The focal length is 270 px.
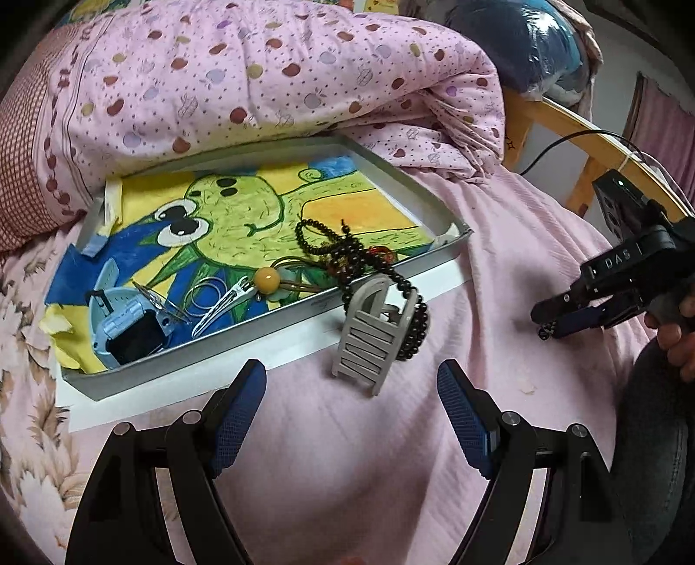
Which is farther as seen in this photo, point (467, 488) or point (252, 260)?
point (252, 260)

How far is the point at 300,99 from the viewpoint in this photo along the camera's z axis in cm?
22.2

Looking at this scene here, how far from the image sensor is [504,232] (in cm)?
28.5

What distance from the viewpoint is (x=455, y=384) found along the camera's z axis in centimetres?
9.3

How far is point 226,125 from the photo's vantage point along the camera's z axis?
20.7 cm

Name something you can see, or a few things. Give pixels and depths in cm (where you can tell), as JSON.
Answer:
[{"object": "blue watch", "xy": [126, 317], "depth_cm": 10.7}, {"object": "silver hair clip", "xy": [222, 304], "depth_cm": 16.6}, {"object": "dark bead necklace", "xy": [348, 257]}, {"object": "folded pink dotted quilt", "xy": [261, 78], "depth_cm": 19.2}, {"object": "wooden bed rail", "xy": [587, 144]}, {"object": "yellow-bead hair tie", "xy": [267, 279]}]

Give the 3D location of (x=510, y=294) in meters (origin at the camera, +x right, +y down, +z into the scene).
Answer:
(0.154, 0.001, 0.221)

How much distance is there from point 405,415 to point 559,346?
0.570ft

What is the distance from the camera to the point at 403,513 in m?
0.101

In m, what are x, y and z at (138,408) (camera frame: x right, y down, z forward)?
(-0.127, 0.069, 0.112)

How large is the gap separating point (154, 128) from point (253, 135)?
11.1cm

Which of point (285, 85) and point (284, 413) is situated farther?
point (285, 85)

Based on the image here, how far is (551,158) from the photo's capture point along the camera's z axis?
349 mm

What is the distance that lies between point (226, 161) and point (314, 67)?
0.506ft

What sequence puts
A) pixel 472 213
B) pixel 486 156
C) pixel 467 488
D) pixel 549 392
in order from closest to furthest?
1. pixel 467 488
2. pixel 549 392
3. pixel 472 213
4. pixel 486 156

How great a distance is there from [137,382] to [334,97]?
317 millimetres

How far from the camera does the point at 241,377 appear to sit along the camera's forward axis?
9.4 cm

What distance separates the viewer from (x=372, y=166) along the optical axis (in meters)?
0.321
